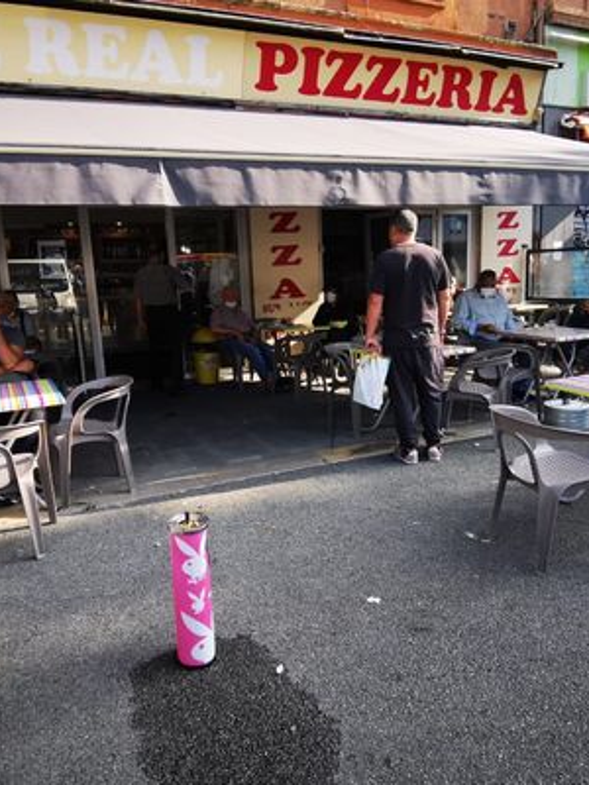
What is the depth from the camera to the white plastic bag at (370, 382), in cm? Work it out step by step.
Opposite edges: (376, 353), (366, 408)
Real size across the line of sight ~ 40.0 cm
Size in the image = sqrt((376 - 366)**2 + (408 - 353)**2) = 56 px
Focal length ~ 670 px
Distance = focal length * real size / size in the image = 670 * 40.0 / 56 = 478.6 cm
